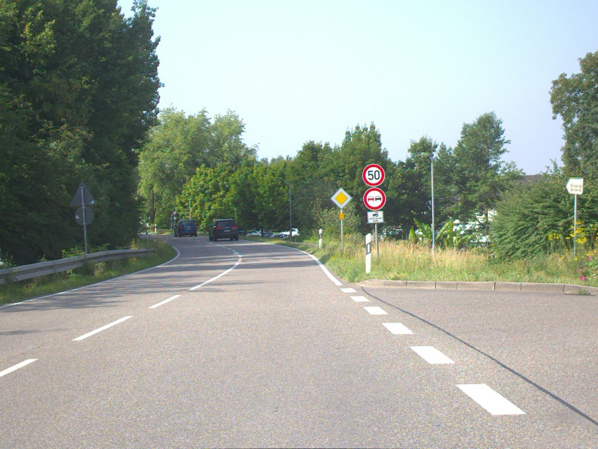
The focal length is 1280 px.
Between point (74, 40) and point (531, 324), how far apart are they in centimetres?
5745

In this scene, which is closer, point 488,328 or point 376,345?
point 376,345

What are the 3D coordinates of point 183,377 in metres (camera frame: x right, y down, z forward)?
(-1.03, 1.36, 11.42)

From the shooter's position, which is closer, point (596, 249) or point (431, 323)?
point (431, 323)

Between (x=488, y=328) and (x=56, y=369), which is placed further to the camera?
(x=488, y=328)

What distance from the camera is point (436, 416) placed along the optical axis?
29.5 ft

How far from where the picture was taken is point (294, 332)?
1570 cm

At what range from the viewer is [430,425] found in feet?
28.2

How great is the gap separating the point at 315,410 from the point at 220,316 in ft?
30.1

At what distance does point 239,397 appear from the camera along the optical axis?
33.4 ft

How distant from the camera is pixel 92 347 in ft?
47.6

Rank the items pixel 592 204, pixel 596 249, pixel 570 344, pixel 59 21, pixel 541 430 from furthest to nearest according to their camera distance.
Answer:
pixel 59 21 → pixel 592 204 → pixel 596 249 → pixel 570 344 → pixel 541 430

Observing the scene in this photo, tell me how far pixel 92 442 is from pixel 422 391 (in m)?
3.00

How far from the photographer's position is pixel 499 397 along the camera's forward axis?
9.83 meters

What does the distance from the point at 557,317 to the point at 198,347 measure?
208 inches

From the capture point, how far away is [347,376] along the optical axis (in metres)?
11.2

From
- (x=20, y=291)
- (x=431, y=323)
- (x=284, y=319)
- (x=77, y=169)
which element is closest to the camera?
(x=431, y=323)

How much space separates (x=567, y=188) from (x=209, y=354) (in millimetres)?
25842

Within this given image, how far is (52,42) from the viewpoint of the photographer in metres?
64.9

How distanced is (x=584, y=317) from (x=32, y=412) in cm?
906

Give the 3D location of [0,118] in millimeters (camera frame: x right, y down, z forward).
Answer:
(-11197, -3958, 48015)

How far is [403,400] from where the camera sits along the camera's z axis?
9.82 metres

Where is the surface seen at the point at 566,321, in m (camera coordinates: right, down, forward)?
(3.40, 1.22, 16.29)
